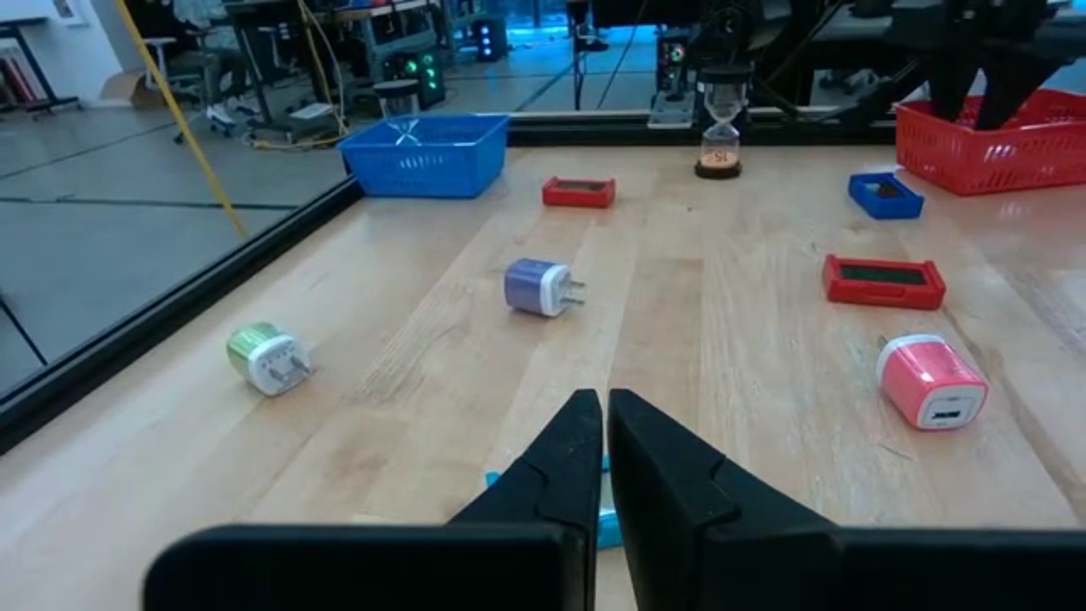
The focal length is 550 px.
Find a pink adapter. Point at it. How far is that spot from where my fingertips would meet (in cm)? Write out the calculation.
Where the fingertips would meet: at (598, 407), depth ≈ 11.0 cm
Pink adapter: at (934, 387), depth ≈ 23.5 cm
Ahead = object depth − fingertip depth = 23.5 − 11.0 = 12.5 cm
Right of the fingertips ≈ 15.7 cm
Down from the fingertips ≈ 1.4 cm
Straight-line distance = √(ahead² + right² + down²) = √(12.5² + 15.7² + 1.4²) = 20.1 cm
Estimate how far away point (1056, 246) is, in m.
0.38
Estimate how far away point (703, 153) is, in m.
0.55
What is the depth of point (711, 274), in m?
0.39
